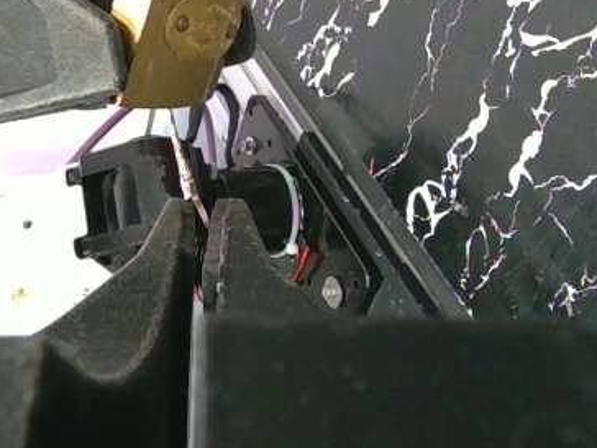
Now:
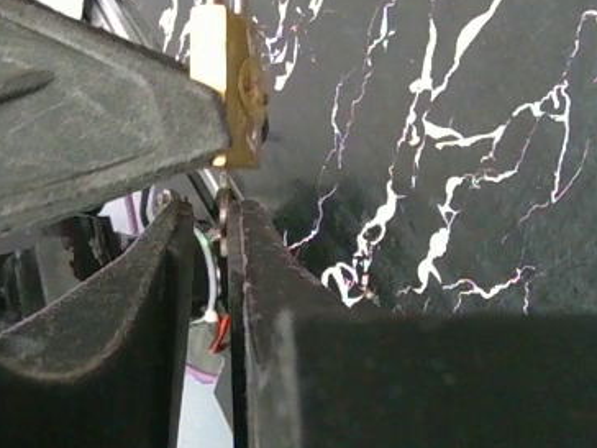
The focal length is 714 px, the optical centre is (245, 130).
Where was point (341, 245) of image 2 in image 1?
[431, 164]
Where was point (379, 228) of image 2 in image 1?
[470, 141]
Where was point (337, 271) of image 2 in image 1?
[424, 190]
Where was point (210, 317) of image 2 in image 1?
[292, 250]
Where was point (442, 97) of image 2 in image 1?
[539, 7]
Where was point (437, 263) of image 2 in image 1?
[529, 165]
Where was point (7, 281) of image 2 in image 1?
[106, 199]
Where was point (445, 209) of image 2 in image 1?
[539, 112]
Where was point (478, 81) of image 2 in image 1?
out of view
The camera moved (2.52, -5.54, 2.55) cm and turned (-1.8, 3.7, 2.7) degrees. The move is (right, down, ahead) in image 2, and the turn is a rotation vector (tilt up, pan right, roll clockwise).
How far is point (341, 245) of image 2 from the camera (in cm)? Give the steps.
Same point in image 1: (431, 164)
Lens distortion: small
Corrected for the turn = (431, 164) rotated by (1.8, -3.7, -2.7) degrees = (383, 134)
Disparity in y = 134 - 245 = -111 px
Pixels from centre = 134 - 130 = 4 px
Depth = (focal length · move down - pixels from centre · move ahead) / disparity = (714 · (-5.54) - 4 · 2.55) / (-111) = (-3955.56 - 10.2) / (-111) = -3965.76 / (-111) = 35.7 cm
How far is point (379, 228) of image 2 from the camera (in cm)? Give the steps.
Same point in image 1: (470, 141)
Lens distortion: small
Corrected for the turn = (470, 141) rotated by (1.8, -3.7, -2.7) degrees = (420, 109)
Disparity in y = 109 - 228 = -119 px
Pixels from centre = 109 - 130 = -21 px
Depth = (focal length · move down - pixels from centre · move ahead) / disparity = (714 · (-5.54) - (-21) · 2.55) / (-119) = (-3955.56 - (-53.55)) / (-119) = -3902.01 / (-119) = 32.8 cm
